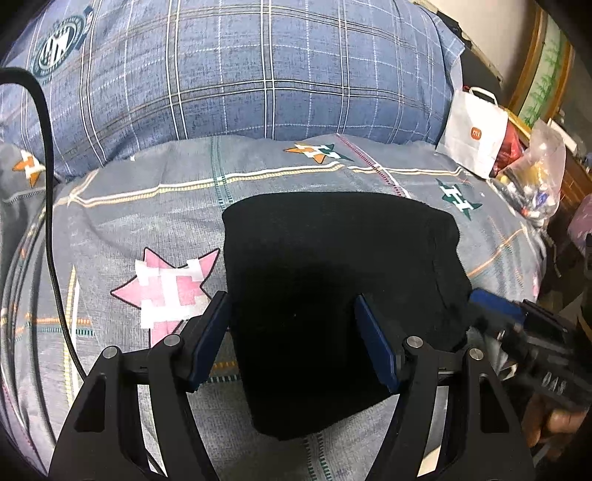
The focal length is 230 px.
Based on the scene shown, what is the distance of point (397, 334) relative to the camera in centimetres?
8.2

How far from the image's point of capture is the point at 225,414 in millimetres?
114

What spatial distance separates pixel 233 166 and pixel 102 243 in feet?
0.612

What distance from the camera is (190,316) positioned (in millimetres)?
154

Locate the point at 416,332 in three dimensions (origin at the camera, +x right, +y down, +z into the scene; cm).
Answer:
(8.4, 6.1, 13.1)

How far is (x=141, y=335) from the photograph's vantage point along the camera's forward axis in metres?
0.134

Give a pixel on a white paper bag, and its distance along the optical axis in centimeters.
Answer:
(473,133), 41.1 centimeters

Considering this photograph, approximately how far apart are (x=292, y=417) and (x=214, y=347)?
0.206 ft

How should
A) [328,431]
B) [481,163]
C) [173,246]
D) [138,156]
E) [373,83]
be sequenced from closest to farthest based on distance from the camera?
[328,431] → [173,246] → [138,156] → [373,83] → [481,163]

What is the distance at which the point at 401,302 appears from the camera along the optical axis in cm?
14.1

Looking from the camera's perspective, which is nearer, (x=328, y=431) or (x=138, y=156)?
(x=328, y=431)

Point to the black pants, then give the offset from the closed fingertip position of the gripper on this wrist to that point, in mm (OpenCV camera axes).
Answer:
(333, 289), offset (25, -7, 6)

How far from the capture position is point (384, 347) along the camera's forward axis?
76 millimetres

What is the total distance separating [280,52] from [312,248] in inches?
13.87

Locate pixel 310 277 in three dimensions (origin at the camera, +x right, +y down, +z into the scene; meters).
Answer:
(0.011, 0.021, 0.140)

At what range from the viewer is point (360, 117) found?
411 millimetres

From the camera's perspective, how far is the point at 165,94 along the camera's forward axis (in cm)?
25.5

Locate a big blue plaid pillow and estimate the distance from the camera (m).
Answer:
(241, 70), 0.282 m

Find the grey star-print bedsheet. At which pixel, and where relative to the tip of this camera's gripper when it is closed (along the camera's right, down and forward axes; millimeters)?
[122, 221], offset (-182, -58, 63)

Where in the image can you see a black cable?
(48, 207)

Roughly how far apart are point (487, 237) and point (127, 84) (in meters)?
0.611

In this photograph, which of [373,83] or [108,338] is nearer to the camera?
[108,338]
